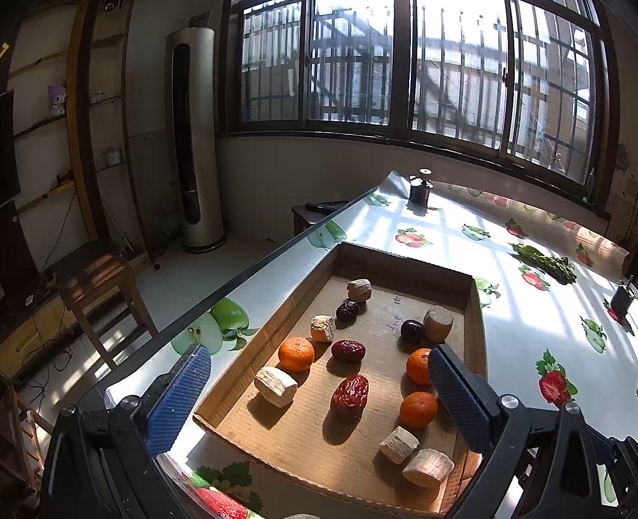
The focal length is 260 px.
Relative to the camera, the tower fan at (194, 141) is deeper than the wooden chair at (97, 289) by 72.6 centimetres.
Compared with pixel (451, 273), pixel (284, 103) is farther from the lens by 127.1 centimetres.
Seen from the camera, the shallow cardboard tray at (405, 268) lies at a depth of 34.5 centimetres.
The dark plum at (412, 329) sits 25.1 centimetres from the camera.
